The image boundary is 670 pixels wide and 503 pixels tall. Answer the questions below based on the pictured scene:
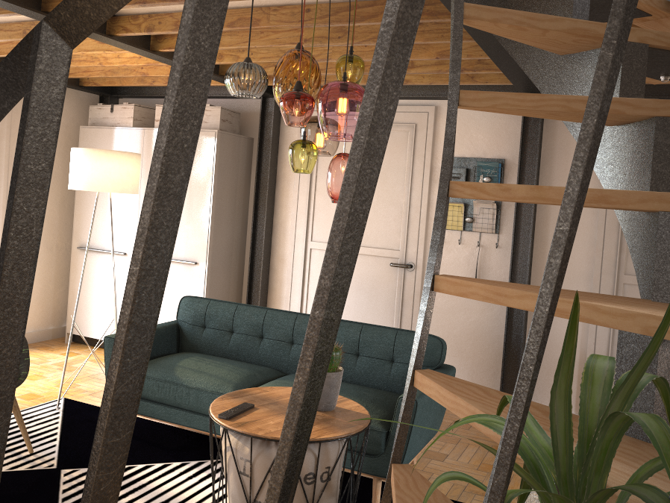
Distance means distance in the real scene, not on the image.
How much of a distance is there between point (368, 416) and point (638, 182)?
5.16 ft

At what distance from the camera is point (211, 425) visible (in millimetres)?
2686

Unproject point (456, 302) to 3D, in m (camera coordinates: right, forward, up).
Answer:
(0.94, 5.19, -0.40)

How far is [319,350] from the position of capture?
0.63 meters

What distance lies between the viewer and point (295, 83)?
285cm

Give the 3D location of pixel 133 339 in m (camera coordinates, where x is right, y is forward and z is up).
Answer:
(-0.21, 0.69, -0.09)

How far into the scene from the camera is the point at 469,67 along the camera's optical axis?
13.6 feet

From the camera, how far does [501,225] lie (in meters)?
5.02

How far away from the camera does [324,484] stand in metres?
2.57

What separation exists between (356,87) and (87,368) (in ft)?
12.2

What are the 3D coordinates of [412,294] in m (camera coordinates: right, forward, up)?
(0.62, 5.29, -0.34)

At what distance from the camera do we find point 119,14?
3823 millimetres

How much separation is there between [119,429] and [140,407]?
339 centimetres

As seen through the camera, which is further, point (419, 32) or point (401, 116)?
point (401, 116)

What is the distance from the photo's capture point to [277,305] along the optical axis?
5838mm

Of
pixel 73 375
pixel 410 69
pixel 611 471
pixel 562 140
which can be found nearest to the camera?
pixel 611 471

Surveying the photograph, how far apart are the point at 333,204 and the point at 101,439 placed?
194 inches

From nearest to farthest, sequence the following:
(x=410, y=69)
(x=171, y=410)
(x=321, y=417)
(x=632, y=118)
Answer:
(x=632, y=118), (x=321, y=417), (x=171, y=410), (x=410, y=69)

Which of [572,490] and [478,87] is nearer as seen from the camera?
[572,490]

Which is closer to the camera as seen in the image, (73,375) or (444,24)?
(444,24)

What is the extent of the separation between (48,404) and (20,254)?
412 centimetres

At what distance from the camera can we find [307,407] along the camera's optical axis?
25.1 inches

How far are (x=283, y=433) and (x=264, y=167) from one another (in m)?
5.21
